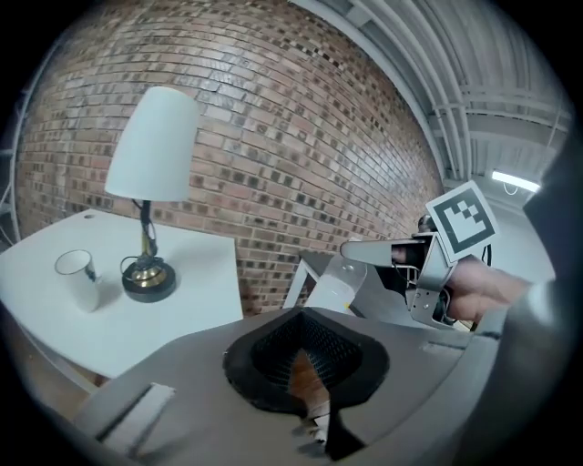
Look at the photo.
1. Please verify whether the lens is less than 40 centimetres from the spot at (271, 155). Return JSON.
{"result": false}
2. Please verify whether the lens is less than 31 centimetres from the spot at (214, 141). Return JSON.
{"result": false}
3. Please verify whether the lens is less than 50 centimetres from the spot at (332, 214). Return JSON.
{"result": false}
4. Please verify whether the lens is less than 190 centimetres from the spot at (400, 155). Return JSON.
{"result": true}
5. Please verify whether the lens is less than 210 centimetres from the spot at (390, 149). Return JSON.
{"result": true}
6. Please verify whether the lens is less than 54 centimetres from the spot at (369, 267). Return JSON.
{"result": false}
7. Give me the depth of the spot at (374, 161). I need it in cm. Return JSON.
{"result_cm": 84.6}
